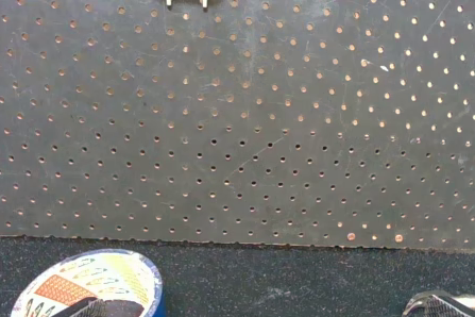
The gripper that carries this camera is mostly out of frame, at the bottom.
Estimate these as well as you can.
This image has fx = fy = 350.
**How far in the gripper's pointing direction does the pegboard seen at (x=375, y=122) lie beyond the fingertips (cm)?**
24.1cm

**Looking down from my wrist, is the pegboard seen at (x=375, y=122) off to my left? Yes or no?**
no

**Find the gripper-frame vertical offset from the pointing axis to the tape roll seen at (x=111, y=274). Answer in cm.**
down: 10.8cm

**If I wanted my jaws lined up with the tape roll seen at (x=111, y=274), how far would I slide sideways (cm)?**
left: 12.2cm

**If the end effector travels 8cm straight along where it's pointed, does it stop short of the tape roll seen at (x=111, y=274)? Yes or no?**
yes

